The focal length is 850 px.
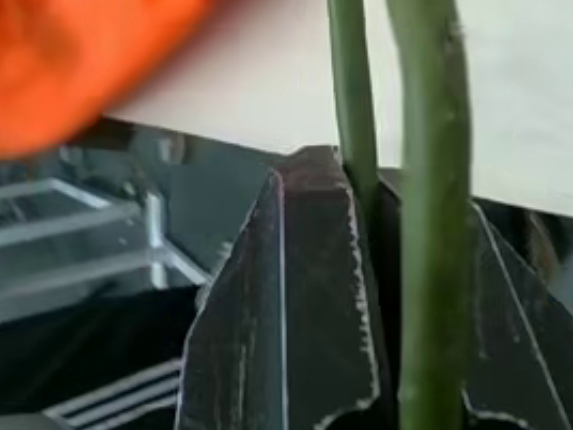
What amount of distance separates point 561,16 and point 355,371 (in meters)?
0.11

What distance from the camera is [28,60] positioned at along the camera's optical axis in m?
0.37

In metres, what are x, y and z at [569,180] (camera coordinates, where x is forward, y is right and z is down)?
(0.153, 0.052, -0.006)

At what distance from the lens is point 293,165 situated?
0.08 metres

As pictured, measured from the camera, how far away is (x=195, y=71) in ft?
0.85

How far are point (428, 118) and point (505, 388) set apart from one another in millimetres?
20

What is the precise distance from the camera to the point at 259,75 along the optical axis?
0.23m

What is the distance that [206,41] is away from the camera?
25.2 centimetres

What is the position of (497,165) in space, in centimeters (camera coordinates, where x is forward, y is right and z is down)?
(16.7, 4.2, -1.0)

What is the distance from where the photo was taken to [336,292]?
66 millimetres

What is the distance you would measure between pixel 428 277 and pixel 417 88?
0.044 ft

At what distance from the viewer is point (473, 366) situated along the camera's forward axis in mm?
62

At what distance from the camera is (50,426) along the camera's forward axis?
1.214 feet

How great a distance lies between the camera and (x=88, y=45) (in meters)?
0.30

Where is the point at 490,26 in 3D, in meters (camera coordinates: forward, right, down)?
(0.160, 0.040, -0.036)

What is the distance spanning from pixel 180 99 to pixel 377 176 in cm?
19.7
